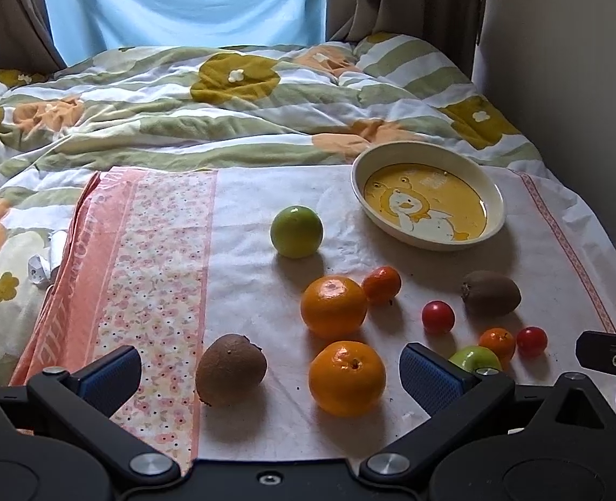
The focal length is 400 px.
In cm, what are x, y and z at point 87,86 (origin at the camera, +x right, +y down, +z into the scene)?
(-72.6, -55.9, 111.9)

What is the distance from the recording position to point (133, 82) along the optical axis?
111.0cm

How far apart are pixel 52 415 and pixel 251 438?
251mm

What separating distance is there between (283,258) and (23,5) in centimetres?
153.6

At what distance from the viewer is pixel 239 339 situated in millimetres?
317

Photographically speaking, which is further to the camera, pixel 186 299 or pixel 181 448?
pixel 186 299

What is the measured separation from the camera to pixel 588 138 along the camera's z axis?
0.903 m

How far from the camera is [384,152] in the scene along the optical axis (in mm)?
531

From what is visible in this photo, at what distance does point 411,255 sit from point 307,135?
1.782 feet

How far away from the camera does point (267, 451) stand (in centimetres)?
28.8

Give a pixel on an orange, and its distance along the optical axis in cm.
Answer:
[348, 377], 28.9 cm

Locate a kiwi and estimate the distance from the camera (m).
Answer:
[231, 370], 0.298 m

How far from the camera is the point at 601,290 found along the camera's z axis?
410 millimetres

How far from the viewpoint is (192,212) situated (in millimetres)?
471

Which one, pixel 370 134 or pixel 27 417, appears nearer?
pixel 27 417

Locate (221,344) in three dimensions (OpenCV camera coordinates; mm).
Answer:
(-68, 75, 310)

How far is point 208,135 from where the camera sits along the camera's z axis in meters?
0.918

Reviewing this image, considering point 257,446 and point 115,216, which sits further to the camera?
point 115,216

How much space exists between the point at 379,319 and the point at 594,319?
273 mm
